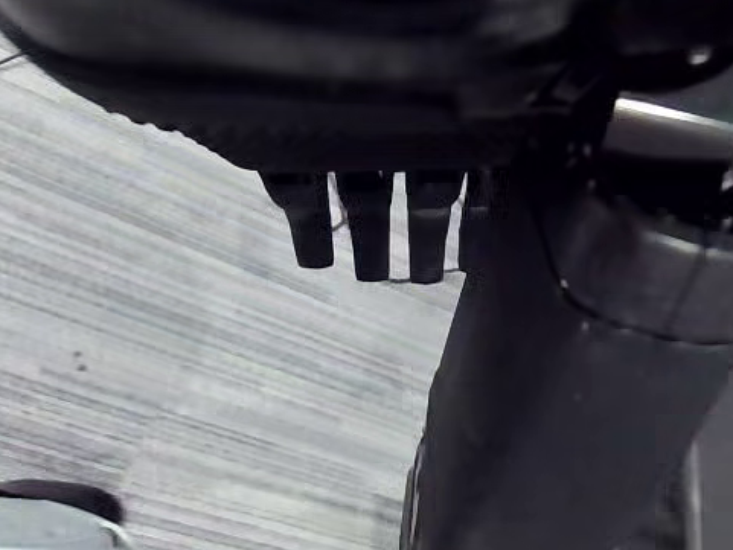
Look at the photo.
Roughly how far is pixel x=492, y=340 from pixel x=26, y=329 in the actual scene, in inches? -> 26 inches.
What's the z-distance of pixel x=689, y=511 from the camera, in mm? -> 475 millimeters.
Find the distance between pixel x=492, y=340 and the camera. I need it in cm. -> 6 centimeters.
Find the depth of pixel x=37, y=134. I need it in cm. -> 70 centimeters.
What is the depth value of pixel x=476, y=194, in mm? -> 109 millimeters.
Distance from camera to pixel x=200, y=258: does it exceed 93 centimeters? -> No.
